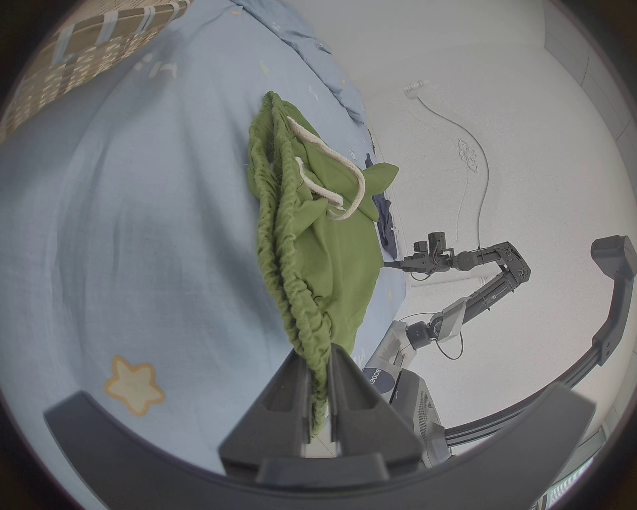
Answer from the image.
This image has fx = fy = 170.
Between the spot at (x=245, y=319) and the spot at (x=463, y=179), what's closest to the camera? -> spot at (x=245, y=319)
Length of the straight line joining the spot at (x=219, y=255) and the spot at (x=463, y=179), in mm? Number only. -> 1148
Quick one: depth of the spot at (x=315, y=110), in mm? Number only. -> 336
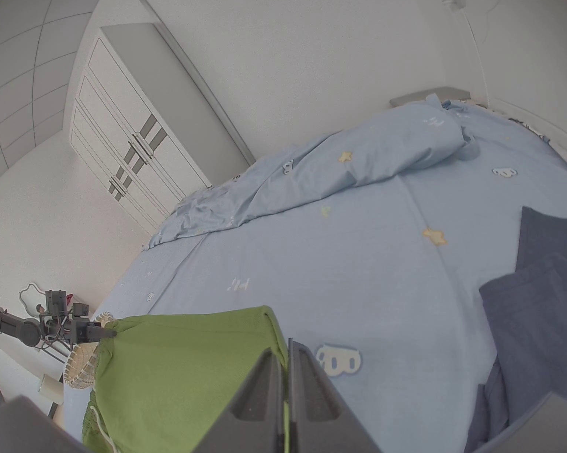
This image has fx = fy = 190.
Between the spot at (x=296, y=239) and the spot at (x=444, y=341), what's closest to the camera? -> spot at (x=444, y=341)
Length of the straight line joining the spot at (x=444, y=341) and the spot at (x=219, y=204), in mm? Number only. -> 671
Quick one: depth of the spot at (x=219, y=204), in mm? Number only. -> 650
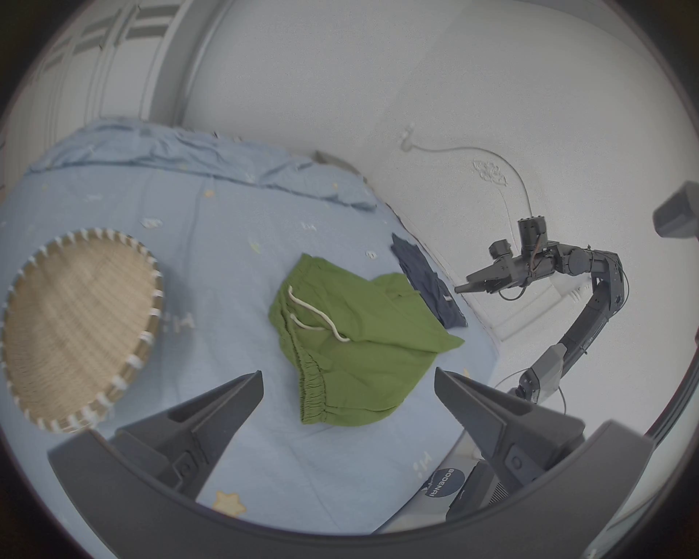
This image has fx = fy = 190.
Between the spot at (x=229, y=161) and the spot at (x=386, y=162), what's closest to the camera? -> spot at (x=229, y=161)
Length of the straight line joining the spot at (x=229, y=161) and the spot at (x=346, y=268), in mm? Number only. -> 537
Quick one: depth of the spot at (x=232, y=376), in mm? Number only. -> 212
